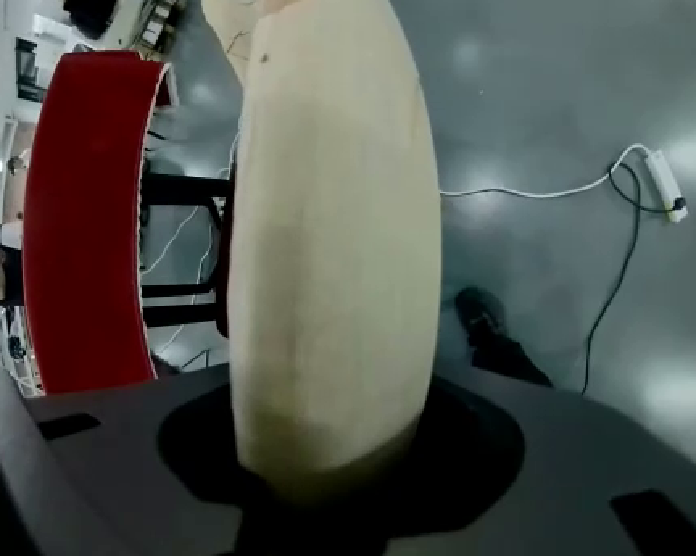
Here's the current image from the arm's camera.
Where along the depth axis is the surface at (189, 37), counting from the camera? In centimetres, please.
around 121.7 centimetres
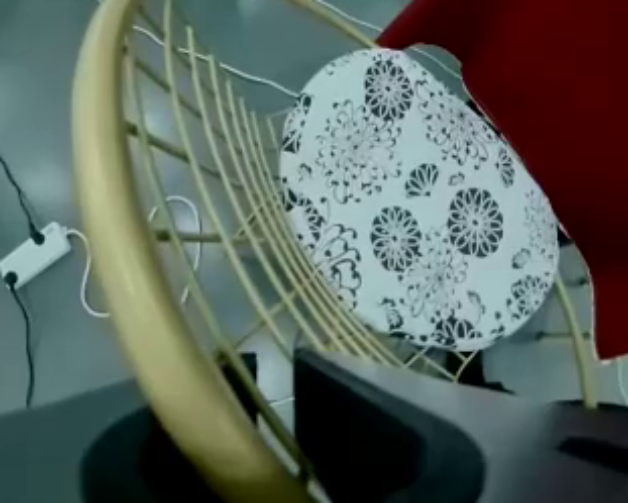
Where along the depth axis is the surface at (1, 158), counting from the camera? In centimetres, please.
around 59.7 centimetres
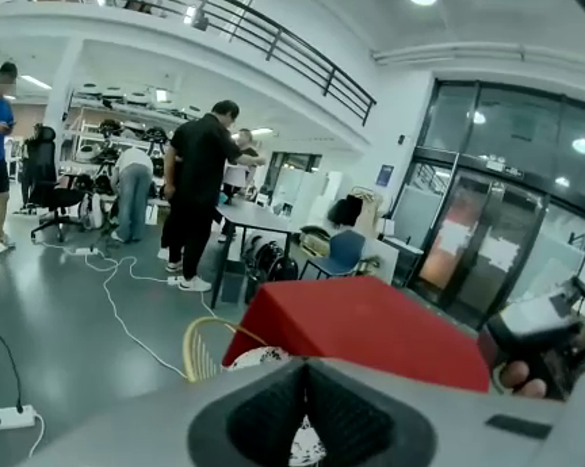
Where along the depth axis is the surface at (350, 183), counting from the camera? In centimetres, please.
around 482.5 centimetres
